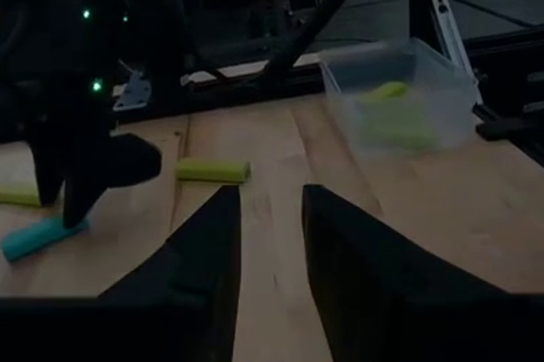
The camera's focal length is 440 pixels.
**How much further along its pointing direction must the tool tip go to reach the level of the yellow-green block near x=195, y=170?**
32.1 centimetres

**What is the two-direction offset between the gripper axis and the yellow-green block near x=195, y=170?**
Left: 4.8 centimetres; down: 14.2 centimetres

